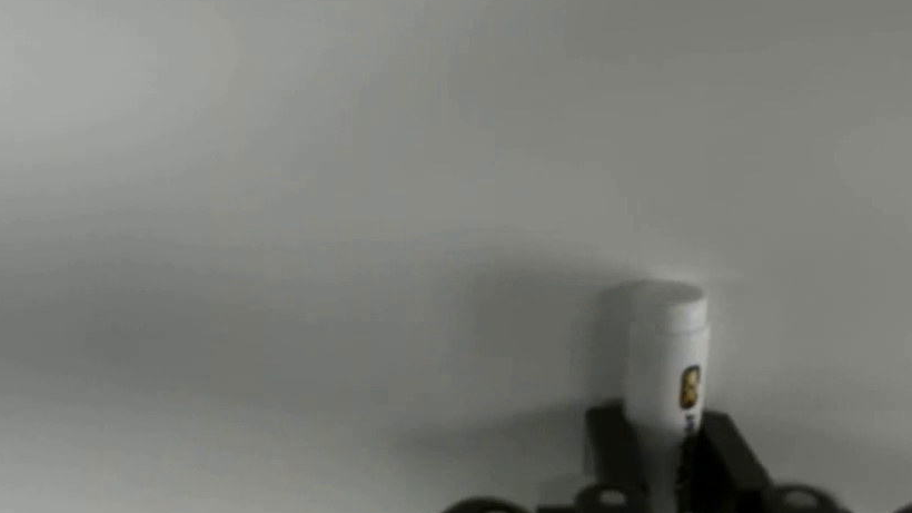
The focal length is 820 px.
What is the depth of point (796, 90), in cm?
14.3
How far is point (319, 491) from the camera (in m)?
0.194
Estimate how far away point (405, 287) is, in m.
0.167
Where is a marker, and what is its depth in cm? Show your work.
Pixel: (668, 342)
Edges: (625, 414), (700, 420)
Apparent size = √((700 - 625)² + (420 - 414)²) = 75 px
Actual size ≈ 1.5 cm
Distance = focal length · actual size / apparent size = 820 · 1.5 / 75 = 16.4 cm
